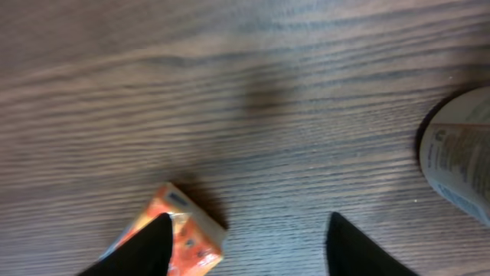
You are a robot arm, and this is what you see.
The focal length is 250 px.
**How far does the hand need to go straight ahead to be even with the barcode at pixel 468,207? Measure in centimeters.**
Approx. 1.5 cm

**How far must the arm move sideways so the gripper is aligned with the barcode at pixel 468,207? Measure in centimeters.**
Right by 10.1 cm

